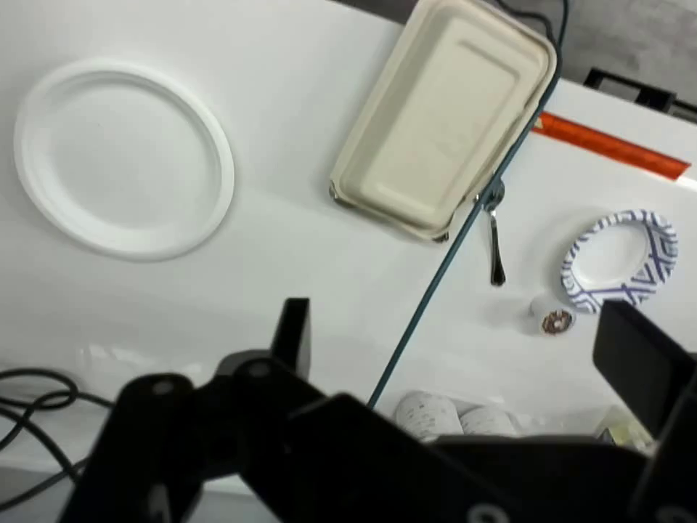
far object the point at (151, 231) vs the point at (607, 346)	The point at (151, 231)
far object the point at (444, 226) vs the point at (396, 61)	The point at (444, 226)
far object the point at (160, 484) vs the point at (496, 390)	The point at (496, 390)
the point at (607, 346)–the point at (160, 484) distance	13 cm
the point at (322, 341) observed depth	73 cm
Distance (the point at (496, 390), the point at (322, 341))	30 cm
